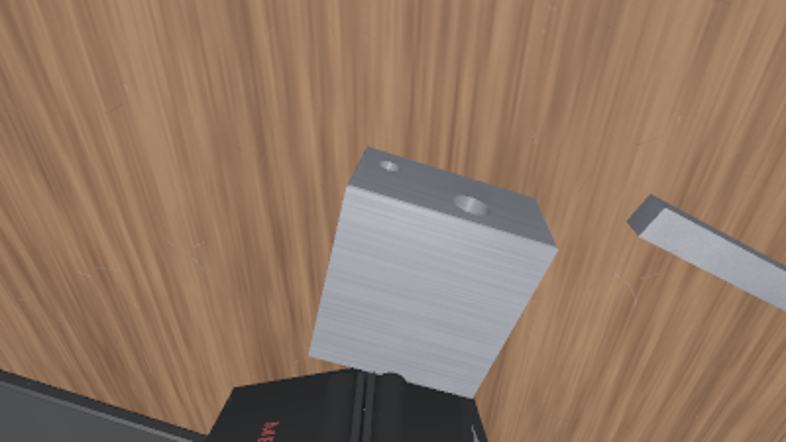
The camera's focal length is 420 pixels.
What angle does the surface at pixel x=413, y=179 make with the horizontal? roughly 90 degrees
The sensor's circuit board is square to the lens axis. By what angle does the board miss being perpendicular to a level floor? roughly 63 degrees
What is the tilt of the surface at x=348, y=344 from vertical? roughly 90 degrees
